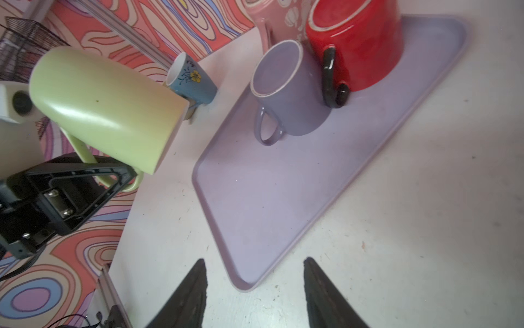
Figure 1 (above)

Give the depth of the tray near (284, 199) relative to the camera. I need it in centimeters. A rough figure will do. approx. 25 cm
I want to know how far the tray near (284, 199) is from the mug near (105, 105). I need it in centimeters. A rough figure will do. approx. 21 cm
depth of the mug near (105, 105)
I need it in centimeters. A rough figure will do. approx. 15 cm
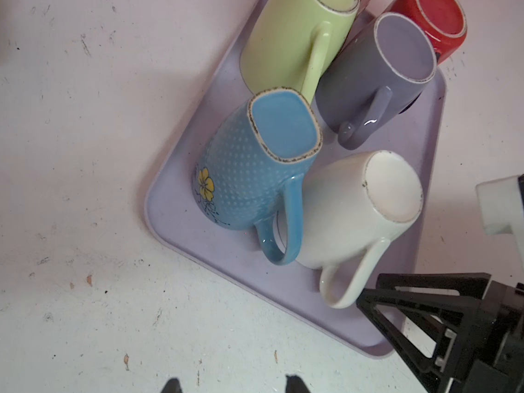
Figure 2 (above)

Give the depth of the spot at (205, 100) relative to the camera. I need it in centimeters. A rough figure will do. approx. 31 cm
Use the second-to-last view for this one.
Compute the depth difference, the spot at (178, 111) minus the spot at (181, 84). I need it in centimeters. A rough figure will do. approx. -25 cm
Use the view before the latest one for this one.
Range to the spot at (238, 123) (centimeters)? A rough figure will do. approx. 38 cm
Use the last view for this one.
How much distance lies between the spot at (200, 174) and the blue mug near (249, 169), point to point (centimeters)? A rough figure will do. approx. 6 cm
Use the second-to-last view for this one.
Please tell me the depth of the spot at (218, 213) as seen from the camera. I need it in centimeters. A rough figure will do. approx. 33 cm
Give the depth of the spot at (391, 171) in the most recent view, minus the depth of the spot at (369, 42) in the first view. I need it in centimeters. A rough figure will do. 5 cm
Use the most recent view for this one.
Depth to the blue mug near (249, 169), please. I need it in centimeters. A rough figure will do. approx. 20 cm
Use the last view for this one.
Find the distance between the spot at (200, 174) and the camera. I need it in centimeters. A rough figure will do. approx. 25 cm
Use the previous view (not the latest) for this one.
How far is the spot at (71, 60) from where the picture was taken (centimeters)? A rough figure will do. approx. 15 cm
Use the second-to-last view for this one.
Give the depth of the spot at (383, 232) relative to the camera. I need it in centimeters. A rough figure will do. approx. 18 cm
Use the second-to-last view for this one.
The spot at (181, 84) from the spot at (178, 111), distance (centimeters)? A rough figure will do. approx. 29 cm
